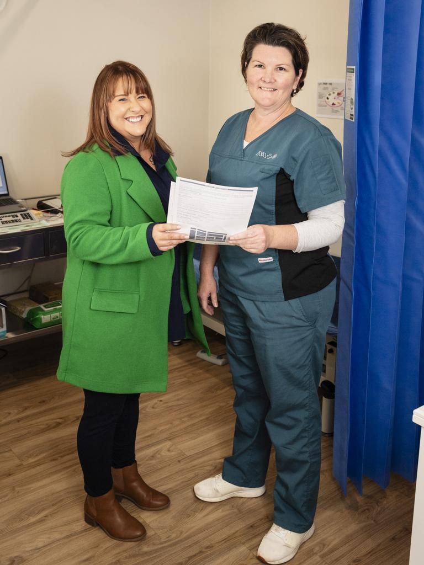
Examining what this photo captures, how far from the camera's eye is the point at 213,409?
267 centimetres

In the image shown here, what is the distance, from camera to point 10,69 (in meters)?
2.92

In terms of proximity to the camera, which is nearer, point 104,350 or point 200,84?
point 104,350

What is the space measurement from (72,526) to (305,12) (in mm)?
2467

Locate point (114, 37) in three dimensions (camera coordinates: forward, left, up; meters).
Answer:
(3.21, 0.51, 1.27)

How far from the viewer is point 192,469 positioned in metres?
2.27

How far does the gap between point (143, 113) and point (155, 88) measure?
1.89 meters

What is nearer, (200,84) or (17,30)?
(17,30)

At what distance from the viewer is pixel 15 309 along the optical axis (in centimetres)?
298

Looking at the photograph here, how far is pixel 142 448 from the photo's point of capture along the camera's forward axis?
2389mm

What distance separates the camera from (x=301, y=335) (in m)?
1.75

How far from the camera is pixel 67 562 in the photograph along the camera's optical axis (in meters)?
1.83

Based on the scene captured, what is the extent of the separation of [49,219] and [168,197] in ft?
4.07

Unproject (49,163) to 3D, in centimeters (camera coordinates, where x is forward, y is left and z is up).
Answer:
(317, 83, 61)

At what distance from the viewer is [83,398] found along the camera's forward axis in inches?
108

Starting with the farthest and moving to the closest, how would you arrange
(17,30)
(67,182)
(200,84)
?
(200,84), (17,30), (67,182)

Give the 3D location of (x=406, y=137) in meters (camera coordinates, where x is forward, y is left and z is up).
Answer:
(1.79, -0.56, 0.42)

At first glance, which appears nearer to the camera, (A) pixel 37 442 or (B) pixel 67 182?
(B) pixel 67 182

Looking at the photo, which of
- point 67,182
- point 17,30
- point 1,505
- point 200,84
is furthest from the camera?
point 200,84

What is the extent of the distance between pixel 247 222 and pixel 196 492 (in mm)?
1054

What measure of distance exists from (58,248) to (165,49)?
136cm

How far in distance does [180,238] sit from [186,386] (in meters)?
1.46

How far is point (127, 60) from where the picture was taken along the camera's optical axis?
3.29 meters
